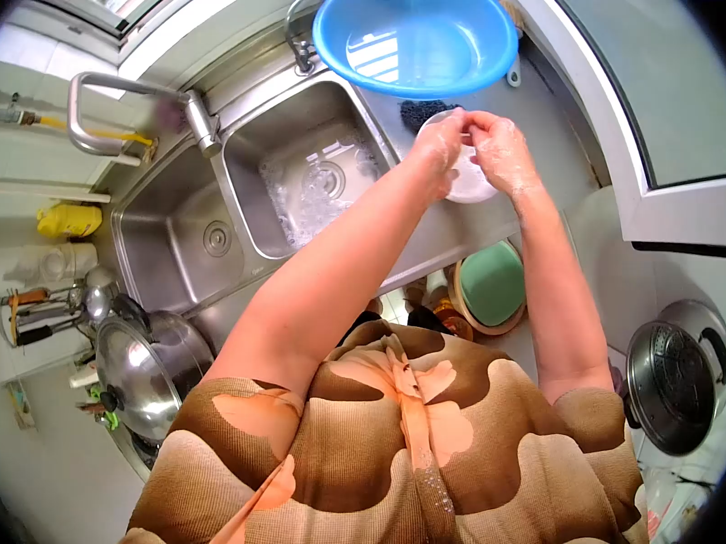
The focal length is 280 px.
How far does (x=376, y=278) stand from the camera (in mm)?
239

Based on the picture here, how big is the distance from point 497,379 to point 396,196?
18.7 cm

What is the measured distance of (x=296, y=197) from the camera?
0.65 m

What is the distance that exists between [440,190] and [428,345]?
0.557 ft

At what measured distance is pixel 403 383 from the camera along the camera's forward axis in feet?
0.77

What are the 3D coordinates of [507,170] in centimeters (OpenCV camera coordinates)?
(14.5, -10.1, 24.0)

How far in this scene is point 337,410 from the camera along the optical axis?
18.1cm

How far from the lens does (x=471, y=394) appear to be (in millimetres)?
207

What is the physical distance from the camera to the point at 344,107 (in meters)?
0.59

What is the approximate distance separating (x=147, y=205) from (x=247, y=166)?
2.120 feet

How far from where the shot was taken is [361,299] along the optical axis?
0.24 meters

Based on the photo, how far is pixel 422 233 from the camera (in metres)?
0.52

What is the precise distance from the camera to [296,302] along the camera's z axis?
7.94 inches

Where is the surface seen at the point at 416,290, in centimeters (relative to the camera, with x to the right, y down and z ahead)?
(23.9, 8.4, 122.5)

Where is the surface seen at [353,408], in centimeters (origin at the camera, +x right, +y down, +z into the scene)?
(-0.6, 9.9, 18.6)
